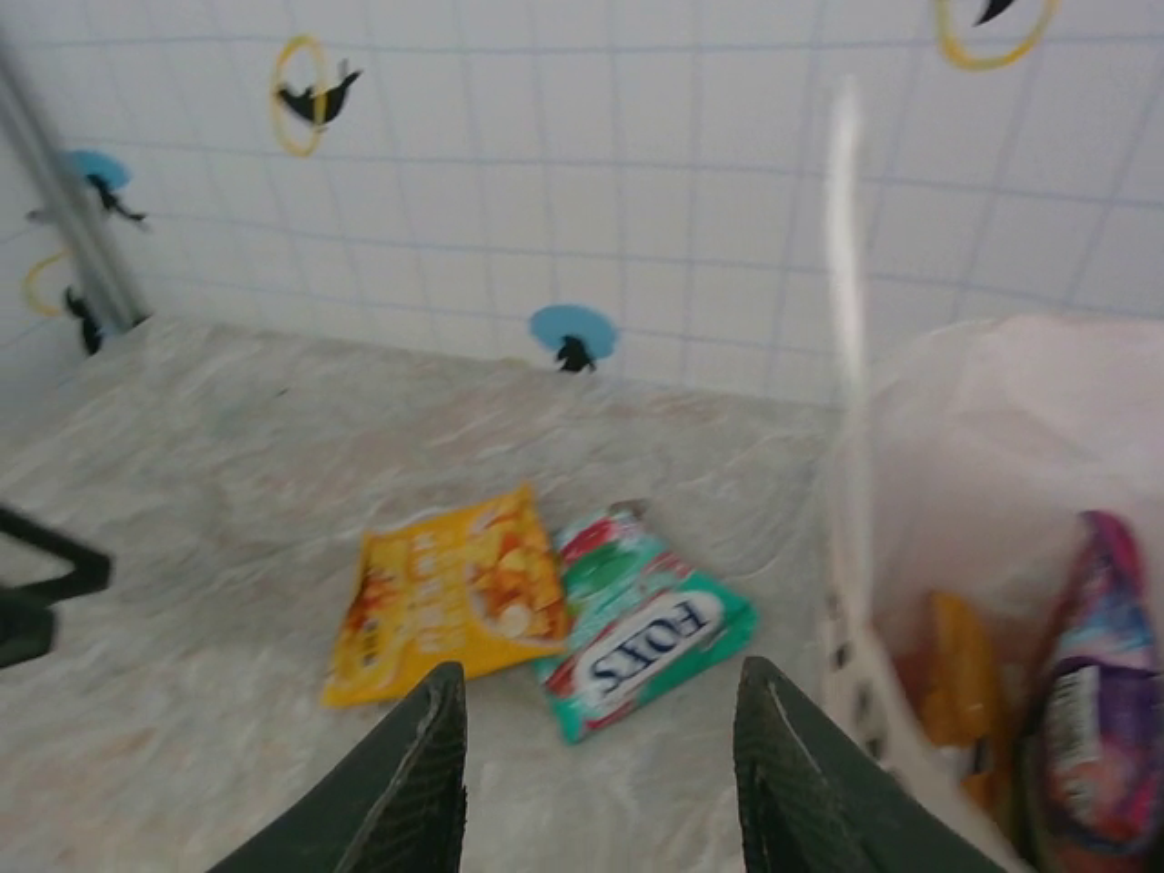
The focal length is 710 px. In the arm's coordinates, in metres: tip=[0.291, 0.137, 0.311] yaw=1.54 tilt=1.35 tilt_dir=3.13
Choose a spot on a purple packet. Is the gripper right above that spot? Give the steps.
Purple packet: pixel (1092, 699)
Spot straight below the gripper: below the image
Gap right in the image ≈ 0.146 m
Gap up in the image ≈ 0.070 m
Image right, in the arm's axes = (cos(yaw), sin(yaw)) = (cos(1.54), sin(1.54)) = (0.031, 1.000)
Image up, in the arm's axes = (-sin(yaw), cos(yaw)) = (-1.000, 0.031)
Move = gap right * image right + gap up * image up = 0.146 * (0.031, 1.000) + 0.070 * (-1.000, 0.031) = (-0.065, 0.148) m
Target = tip + move = (0.291, 0.137) + (-0.065, 0.148) = (0.226, 0.285) m
Distance to move = sqrt((-0.065)^2 + 0.148^2) = 0.162 m
Lined up (within 0.02 m)? 0.162 >= 0.02, so no
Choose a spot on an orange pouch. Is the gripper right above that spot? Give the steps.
Orange pouch: pixel (955, 682)
Spot straight below the gripper: below the image
Gap right in the image ≈ 0.135 m
Gap up in the image ≈ 0.113 m
Image right, in the arm's axes = (cos(yaw), sin(yaw)) = (cos(1.54), sin(1.54)) = (0.031, 1.000)
Image up, in the arm's axes = (-sin(yaw), cos(yaw)) = (-1.000, 0.031)
Move = gap right * image right + gap up * image up = 0.135 * (0.031, 1.000) + 0.113 * (-1.000, 0.031) = (-0.109, 0.139) m
Target = tip + move = (0.291, 0.137) + (-0.109, 0.139) = (0.182, 0.276) m
Distance to move = sqrt((-0.109)^2 + 0.139^2) = 0.177 m
Lined up (within 0.02 m)? 0.177 >= 0.02, so no
